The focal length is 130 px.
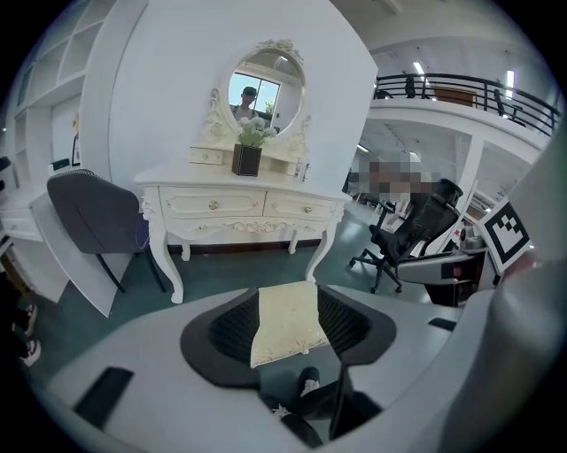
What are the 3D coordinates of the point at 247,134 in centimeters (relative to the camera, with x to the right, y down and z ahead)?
(-18.3, -41.7, 52.5)

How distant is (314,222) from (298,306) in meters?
0.437

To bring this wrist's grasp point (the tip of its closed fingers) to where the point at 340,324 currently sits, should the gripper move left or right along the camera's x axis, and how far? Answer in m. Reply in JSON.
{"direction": "right", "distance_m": 0.024}

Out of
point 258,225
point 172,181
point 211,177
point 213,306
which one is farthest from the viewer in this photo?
point 258,225

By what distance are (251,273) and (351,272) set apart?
1077mm

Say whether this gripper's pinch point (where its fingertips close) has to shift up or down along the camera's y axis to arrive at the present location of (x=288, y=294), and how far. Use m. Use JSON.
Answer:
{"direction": "down", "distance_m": 0.236}

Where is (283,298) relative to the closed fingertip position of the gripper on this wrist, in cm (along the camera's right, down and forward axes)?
(-2.8, 24.4, 39.3)

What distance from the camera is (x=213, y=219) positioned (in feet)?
1.665

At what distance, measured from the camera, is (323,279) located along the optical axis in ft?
3.990

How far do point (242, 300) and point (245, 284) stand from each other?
1.007 meters

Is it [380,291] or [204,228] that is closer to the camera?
[204,228]

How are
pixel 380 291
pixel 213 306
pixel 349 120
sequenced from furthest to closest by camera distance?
1. pixel 380 291
2. pixel 349 120
3. pixel 213 306

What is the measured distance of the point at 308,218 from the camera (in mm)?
705

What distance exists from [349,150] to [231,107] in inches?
40.32

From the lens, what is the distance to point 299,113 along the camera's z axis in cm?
74.8

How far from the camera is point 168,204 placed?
39.5 cm

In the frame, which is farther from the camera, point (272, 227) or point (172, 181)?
point (272, 227)

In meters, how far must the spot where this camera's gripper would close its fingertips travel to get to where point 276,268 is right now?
1.108

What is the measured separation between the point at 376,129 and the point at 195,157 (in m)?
3.872

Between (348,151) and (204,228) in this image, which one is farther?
(348,151)

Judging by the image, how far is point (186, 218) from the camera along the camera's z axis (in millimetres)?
450

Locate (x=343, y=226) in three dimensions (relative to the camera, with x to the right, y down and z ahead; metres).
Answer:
(1.011, 0.026, 2.338)

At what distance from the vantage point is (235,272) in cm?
100.1

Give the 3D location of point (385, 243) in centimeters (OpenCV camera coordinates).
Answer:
(88.1, 16.5, 104.3)

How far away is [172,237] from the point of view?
840mm

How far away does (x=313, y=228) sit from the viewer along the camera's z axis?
759 millimetres

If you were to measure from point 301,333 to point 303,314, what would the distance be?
0.077 metres
